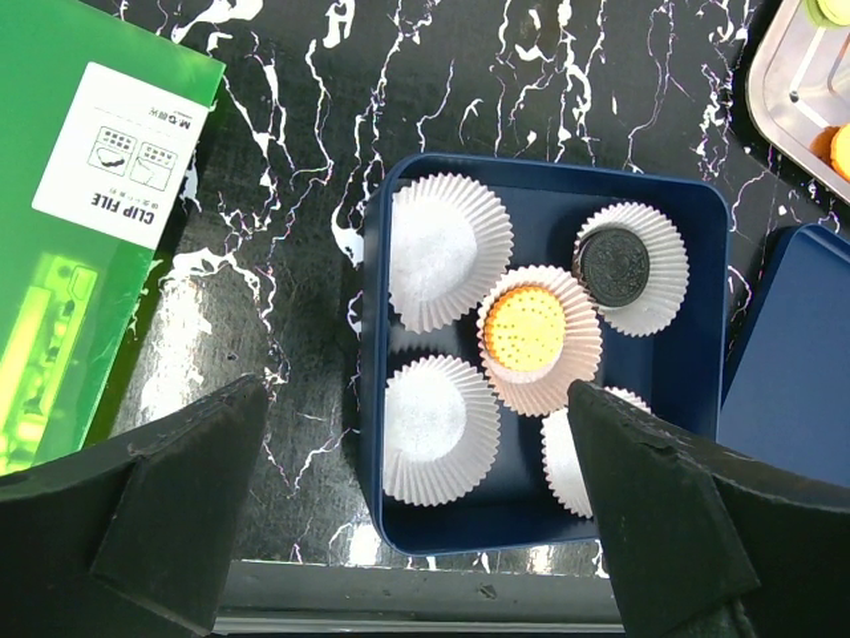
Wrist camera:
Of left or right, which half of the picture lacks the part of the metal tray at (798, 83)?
left
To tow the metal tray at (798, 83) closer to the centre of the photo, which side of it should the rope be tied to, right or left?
left
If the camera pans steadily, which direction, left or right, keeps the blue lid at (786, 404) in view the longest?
right
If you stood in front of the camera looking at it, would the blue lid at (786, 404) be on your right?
no
